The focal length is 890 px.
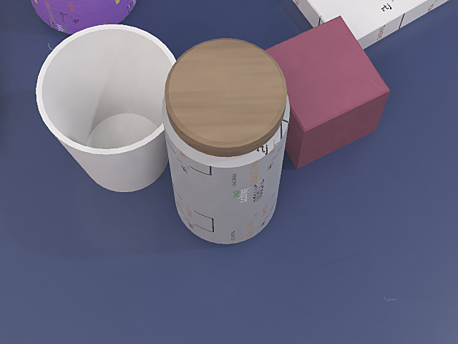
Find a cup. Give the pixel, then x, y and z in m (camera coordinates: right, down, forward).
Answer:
[109, 103], at (-0.075, -0.043, 0.552)

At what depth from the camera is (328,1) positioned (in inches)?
22.69

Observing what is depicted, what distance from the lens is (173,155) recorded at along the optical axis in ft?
1.449

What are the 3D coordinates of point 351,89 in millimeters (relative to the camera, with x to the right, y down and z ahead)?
(71, -47, 511)

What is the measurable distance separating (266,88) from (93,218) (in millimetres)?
177

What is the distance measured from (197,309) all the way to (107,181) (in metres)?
0.092

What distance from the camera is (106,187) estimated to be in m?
0.545

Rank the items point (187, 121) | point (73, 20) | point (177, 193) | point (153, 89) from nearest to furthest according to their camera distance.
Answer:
point (187, 121), point (177, 193), point (153, 89), point (73, 20)

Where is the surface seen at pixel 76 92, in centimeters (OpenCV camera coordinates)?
(-9.0, -4.7, 52.2)

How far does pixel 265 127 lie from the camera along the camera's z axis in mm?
405

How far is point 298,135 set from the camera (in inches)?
20.34

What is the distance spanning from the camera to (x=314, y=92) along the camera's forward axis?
0.511 meters

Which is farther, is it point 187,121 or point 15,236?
point 15,236

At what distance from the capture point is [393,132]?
564 mm

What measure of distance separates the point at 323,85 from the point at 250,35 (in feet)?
0.318

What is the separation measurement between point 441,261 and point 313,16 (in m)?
0.178

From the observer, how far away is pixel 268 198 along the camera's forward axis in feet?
1.606

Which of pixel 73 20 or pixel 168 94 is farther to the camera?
pixel 73 20
